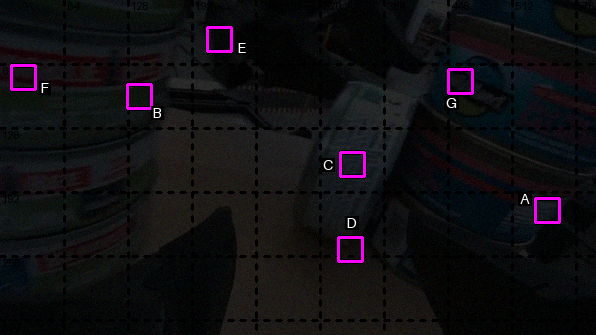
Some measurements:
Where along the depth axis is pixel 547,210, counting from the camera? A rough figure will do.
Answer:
15cm
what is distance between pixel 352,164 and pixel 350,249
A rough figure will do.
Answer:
6cm
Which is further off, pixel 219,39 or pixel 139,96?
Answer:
pixel 219,39
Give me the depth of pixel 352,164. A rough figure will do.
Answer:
15cm
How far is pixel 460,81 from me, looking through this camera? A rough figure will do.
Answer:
15cm
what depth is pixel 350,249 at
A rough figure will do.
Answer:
19cm
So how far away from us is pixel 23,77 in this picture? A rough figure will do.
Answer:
7cm
